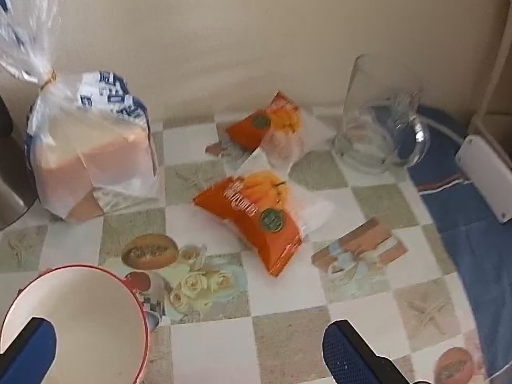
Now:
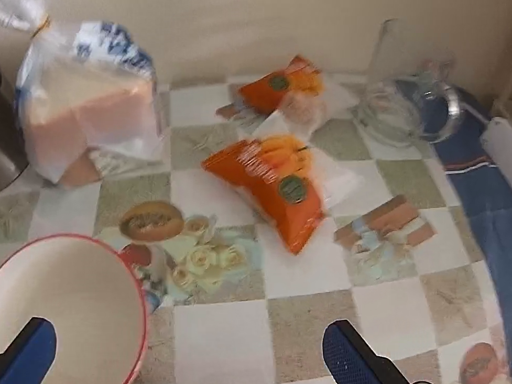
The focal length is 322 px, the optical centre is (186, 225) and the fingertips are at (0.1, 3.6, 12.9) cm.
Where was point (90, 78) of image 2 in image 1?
[93, 126]
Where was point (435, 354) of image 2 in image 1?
[409, 359]
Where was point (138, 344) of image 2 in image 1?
[140, 357]
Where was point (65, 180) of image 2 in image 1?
[71, 216]
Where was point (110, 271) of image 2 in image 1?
[115, 295]
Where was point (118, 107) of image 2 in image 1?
[118, 152]
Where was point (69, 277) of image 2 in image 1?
[80, 302]
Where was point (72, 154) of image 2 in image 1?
[78, 193]
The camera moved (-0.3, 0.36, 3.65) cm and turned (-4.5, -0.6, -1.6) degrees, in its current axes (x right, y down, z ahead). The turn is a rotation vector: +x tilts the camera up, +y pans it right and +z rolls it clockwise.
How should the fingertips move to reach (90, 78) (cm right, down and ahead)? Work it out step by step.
In image 1: (93, 126)
Lens distortion: too large to triangulate
Depth: about 21.1 cm
Right of the camera: about -7.1 cm
Down from the camera: about -10.8 cm
Offset = (right, down, depth) - fingertips = (-7.1, -10.8, 21.1) - (0.1, 3.6, 12.9) = (-7.2, -14.4, 8.2) cm
Is that point where the fingertips would close? no
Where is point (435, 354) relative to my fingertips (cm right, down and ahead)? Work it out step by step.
In image 1: (409, 359)
Lens distortion: too large to triangulate
Depth: about 17.6 cm
Right of the camera: about 19.0 cm
Down from the camera: about 9.8 cm
Offset = (right, down, depth) - fingertips = (19.0, 9.8, 17.6) - (0.1, 3.6, 12.9) = (18.9, 6.2, 4.7) cm
Is that point where the fingertips would close? no
